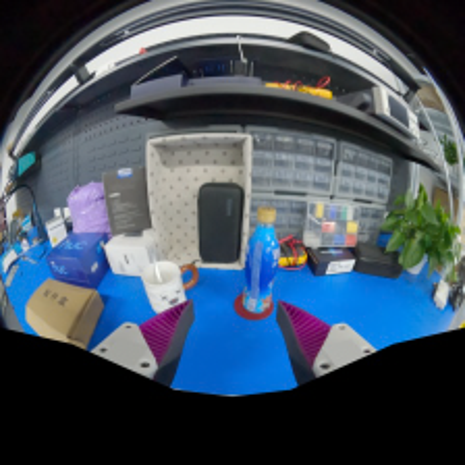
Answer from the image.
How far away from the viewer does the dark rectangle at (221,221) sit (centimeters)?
About 57.4 cm
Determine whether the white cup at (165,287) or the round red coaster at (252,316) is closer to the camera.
The white cup
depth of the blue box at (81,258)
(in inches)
About 16.7 in
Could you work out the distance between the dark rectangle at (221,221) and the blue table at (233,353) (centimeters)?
About 39.0 cm
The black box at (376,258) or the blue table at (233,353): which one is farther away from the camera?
The black box
